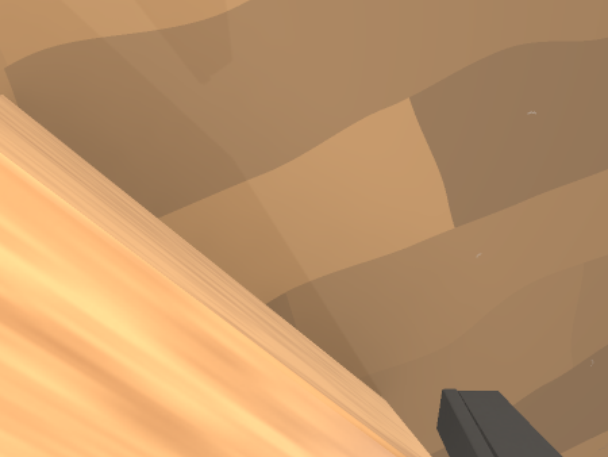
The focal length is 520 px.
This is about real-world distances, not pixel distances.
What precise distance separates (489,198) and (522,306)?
31 mm

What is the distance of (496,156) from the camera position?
11.7 centimetres

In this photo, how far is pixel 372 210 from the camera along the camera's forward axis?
0.111 metres

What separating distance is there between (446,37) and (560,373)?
0.095 metres

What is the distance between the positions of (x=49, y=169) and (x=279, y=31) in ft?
0.161

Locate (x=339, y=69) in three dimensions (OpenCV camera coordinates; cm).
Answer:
(0.7, -3.0, 9.9)

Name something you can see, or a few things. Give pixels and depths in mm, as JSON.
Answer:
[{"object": "block", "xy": [83, 372], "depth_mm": 64}]

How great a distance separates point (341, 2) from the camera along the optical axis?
9.5 centimetres

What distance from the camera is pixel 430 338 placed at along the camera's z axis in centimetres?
12.6

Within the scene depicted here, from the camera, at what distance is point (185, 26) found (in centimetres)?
8.7

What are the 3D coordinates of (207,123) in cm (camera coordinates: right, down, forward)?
(-1.8, -1.9, 9.3)

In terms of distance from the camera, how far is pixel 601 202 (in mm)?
132

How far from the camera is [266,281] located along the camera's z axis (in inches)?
4.21

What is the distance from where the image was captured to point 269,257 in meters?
0.106
